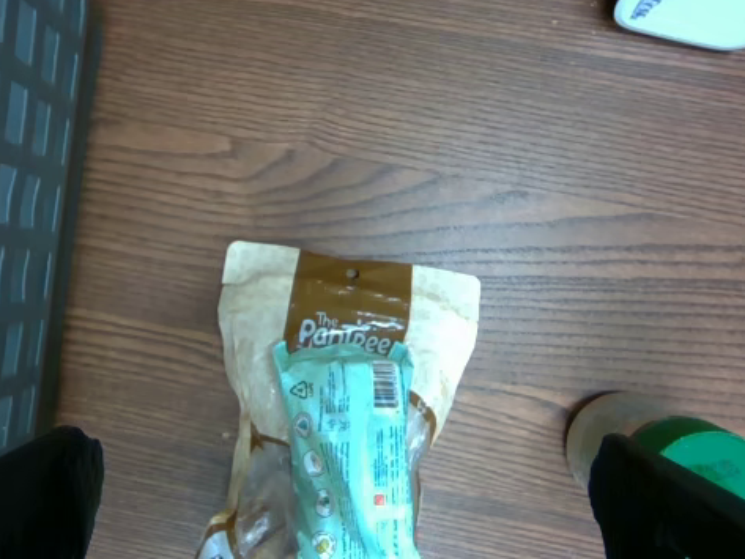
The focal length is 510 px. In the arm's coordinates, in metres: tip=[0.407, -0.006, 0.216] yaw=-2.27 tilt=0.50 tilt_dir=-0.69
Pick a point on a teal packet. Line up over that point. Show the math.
Teal packet: pixel (344, 383)
Spot straight below the gripper: (340, 353)
Gap right in the picture ~ 0.002 m
Gap up in the picture ~ -0.014 m
Picture right, in the arm's axes = (cos(yaw), sin(yaw)) = (cos(-2.27), sin(-2.27)) = (-0.644, -0.765)
Picture up, in the arm's axes = (-sin(yaw), cos(yaw)) = (0.765, -0.644)
Move = gap right * picture right + gap up * picture up = 0.002 * (-0.644, -0.765) + (-0.014) * (0.765, -0.644) = (-0.012, 0.007) m
New position = tip + move = (0.407, -0.006) + (-0.012, 0.007) = (0.395, 0.001) m
Length of the move = sqrt((-0.012)**2 + 0.007**2) = 0.014 m
Lined up to begin with (within 0.02 m)? 0.014 < 0.02, so yes
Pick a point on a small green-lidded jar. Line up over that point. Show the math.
Small green-lidded jar: pixel (687, 440)
Spot straight below the gripper: (340, 353)
Gap right in the picture ~ 0.156 m
Gap up in the picture ~ -0.033 m
Picture right, in the arm's axes = (cos(yaw), sin(yaw)) = (cos(-2.27), sin(-2.27)) = (-0.644, -0.765)
Picture up, in the arm's axes = (-sin(yaw), cos(yaw)) = (0.765, -0.644)
Move = gap right * picture right + gap up * picture up = 0.156 * (-0.644, -0.765) + (-0.033) * (0.765, -0.644) = (-0.126, -0.098) m
New position = tip + move = (0.407, -0.006) + (-0.126, -0.098) = (0.281, -0.104) m
Length of the move = sqrt((-0.126)**2 + (-0.098)**2) = 0.160 m
Lined up to begin with (within 0.02 m)? 0.160 >= 0.02, so no
